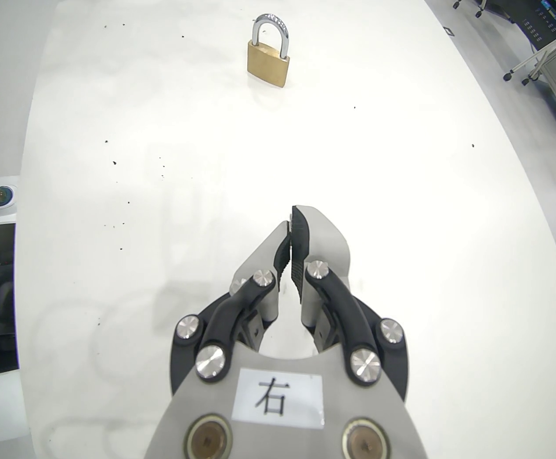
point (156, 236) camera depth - 18 centimeters
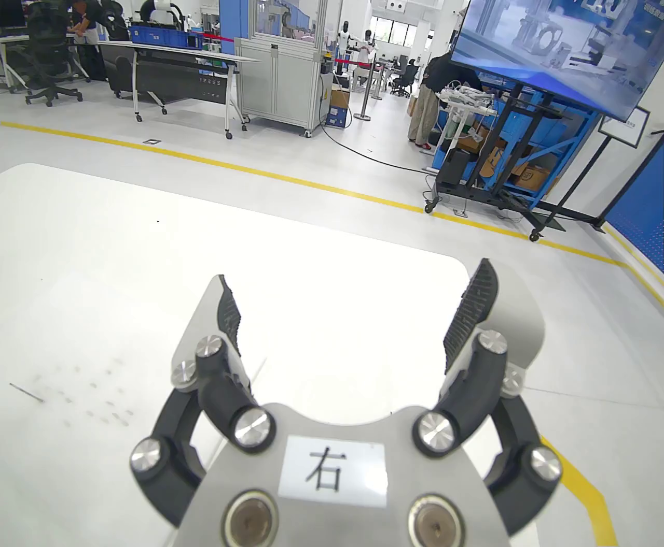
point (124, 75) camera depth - 255 centimeters
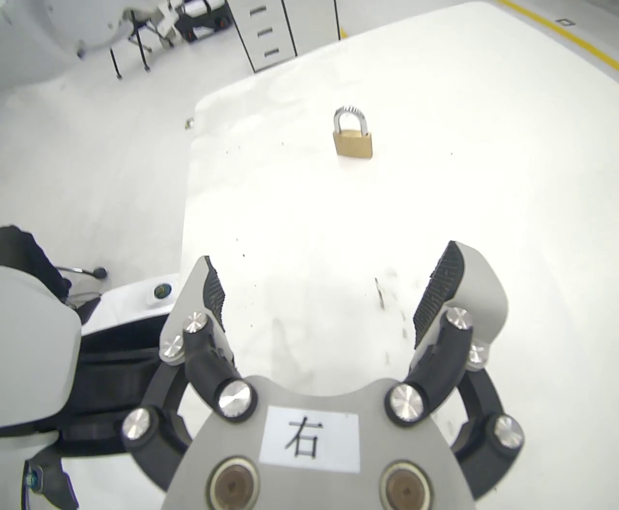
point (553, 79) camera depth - 27 centimeters
